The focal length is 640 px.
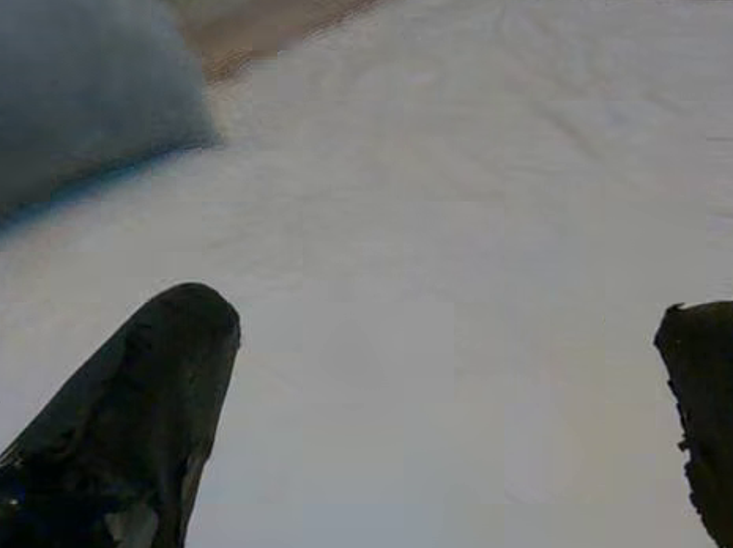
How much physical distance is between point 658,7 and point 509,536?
890 mm

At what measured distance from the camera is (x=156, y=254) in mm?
479

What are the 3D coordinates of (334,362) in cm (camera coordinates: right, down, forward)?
(-1.8, 5.1, 37.0)

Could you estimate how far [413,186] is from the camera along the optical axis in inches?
21.23

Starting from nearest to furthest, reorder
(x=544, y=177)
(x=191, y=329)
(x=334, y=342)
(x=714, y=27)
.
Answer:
(x=191, y=329) → (x=334, y=342) → (x=544, y=177) → (x=714, y=27)

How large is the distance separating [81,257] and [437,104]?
0.390 meters

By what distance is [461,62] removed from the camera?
31.20 inches

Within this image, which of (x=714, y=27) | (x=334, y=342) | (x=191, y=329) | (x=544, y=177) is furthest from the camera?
(x=714, y=27)

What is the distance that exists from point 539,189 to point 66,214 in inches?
15.40

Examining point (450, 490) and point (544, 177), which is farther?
point (544, 177)

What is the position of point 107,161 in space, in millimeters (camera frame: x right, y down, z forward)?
(-228, -100, 577)

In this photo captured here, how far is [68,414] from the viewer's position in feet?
0.222

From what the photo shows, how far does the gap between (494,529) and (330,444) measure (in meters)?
0.091

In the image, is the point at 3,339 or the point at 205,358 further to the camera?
the point at 3,339

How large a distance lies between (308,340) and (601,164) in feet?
1.038

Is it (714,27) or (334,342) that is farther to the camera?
(714,27)

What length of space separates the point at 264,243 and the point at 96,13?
246 millimetres

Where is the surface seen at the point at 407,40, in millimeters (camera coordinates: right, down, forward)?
(57, -323, 876)

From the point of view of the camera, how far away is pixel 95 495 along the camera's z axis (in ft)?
0.204

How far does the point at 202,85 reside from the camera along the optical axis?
2.132 ft

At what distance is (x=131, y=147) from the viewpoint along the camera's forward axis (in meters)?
0.586

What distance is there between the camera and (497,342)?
14.64 inches

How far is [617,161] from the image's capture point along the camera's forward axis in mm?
546
